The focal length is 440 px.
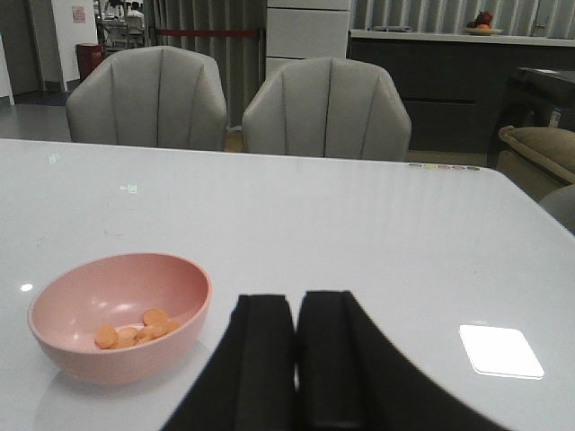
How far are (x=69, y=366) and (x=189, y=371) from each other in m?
0.090

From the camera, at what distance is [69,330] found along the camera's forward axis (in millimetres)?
365

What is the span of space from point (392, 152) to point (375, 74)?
0.239 meters

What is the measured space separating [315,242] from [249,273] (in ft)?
0.363

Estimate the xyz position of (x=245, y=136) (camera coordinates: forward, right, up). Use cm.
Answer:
(123.0, -11.0, 19.2)

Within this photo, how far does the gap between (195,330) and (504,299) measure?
0.328 meters

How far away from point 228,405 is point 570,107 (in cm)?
177.2

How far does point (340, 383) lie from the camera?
8.5 centimetres

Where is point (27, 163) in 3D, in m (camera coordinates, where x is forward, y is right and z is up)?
(0.805, -0.465, 0.074)

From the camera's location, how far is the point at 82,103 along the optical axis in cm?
127.9

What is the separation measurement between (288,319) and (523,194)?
0.769m

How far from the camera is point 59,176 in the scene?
2.470ft

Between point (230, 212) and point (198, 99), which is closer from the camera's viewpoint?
point (230, 212)

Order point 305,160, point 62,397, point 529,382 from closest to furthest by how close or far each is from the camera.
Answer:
1. point 62,397
2. point 529,382
3. point 305,160

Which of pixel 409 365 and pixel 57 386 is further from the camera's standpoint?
pixel 57 386

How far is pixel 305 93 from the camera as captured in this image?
129.4 centimetres

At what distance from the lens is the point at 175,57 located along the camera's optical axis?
4.454ft

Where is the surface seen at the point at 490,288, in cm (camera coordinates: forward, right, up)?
(48.7, 22.4, -9.1)

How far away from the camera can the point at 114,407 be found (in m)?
0.322

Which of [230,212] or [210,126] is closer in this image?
[230,212]

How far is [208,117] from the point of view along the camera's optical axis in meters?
1.275

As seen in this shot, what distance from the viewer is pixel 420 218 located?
25.54 inches

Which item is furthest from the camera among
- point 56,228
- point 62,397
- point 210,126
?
point 210,126
